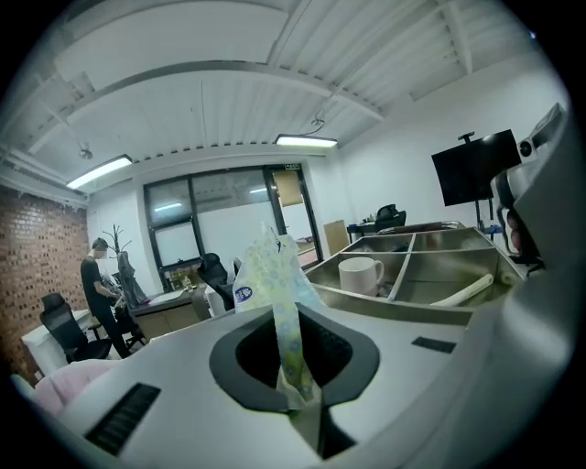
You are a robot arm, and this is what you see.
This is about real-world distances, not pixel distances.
| Euclidean distance the spot at x=287, y=171 to the spot at x=261, y=129 | 1.5 m |
| more distant: the spot at x=229, y=135 or the spot at x=309, y=208 | The spot at x=309, y=208 |
| closer one (the spot at x=287, y=171, the spot at x=261, y=129) | The spot at x=261, y=129 |
| the spot at x=280, y=230 distance from lens | 3.4 m |
| the spot at x=229, y=135–the spot at x=280, y=230 distance | 2.3 m |
